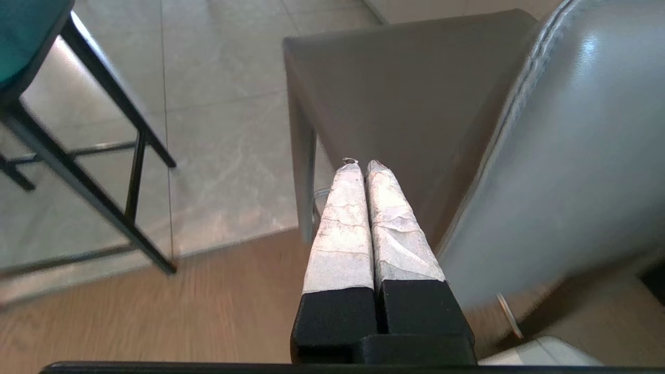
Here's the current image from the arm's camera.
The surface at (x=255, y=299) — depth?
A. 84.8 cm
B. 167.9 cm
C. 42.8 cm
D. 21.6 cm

A

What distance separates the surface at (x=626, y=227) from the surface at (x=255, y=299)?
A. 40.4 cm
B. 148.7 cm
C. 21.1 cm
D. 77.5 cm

D

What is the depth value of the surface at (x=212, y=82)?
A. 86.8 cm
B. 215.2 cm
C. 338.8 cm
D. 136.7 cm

D

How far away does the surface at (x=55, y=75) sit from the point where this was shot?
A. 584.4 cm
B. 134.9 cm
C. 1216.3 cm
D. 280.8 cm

B

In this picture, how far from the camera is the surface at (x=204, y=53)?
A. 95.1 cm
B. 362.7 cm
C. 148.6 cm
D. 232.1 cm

C

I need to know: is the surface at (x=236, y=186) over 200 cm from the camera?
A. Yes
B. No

B

